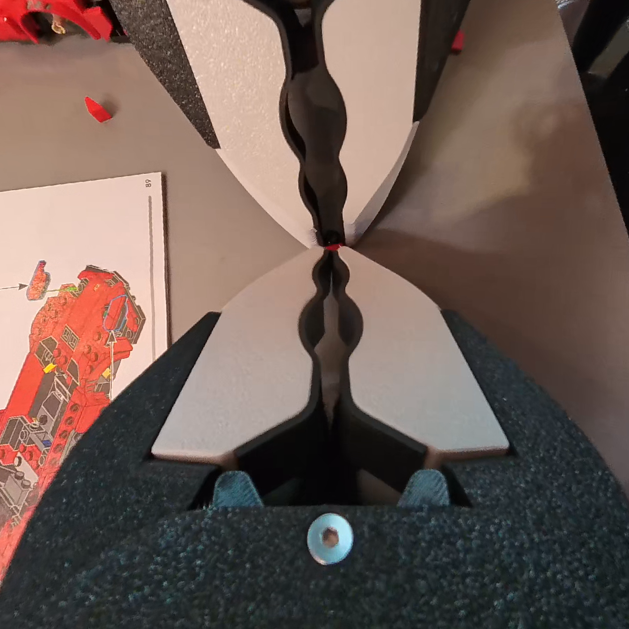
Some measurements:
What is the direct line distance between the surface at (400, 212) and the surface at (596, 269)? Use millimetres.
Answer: 83 millimetres
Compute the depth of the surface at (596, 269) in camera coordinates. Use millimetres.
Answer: 148 millimetres
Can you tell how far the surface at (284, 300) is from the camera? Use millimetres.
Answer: 101 millimetres
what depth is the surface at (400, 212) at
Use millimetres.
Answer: 156 millimetres
